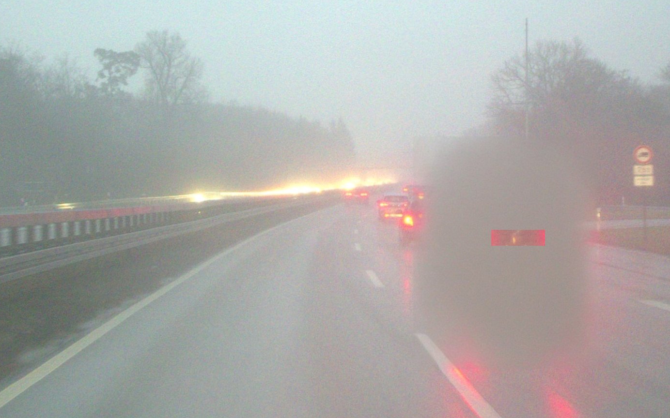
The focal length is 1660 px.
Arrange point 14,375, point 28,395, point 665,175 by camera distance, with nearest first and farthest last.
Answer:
1. point 28,395
2. point 14,375
3. point 665,175

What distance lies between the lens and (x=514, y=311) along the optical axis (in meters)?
21.6

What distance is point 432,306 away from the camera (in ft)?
71.4

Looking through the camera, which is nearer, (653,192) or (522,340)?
(522,340)

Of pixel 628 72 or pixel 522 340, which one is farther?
pixel 628 72

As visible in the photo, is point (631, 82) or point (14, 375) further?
point (631, 82)

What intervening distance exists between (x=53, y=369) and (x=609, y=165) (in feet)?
131

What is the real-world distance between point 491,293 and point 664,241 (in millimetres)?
31930

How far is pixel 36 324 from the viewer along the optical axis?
711 inches

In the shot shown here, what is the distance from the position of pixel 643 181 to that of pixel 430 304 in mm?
32067

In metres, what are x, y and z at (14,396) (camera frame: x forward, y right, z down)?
(12.46, -2.42, 1.41)

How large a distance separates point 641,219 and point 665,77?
4494 mm

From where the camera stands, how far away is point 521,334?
21593 millimetres

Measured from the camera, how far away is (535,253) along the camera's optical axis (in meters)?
21.6

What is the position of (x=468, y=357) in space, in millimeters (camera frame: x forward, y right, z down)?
(21682, 1742, 1921)

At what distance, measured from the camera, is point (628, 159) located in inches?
2076

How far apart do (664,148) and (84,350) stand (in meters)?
38.5

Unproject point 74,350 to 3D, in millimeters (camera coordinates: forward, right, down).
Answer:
(15733, -2478, 1336)

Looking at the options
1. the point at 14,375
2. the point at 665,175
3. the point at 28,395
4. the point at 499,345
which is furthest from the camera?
the point at 665,175

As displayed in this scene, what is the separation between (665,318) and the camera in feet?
172

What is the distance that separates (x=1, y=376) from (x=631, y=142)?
4075 centimetres

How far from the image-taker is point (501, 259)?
21.6 metres

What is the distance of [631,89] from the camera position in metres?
52.4
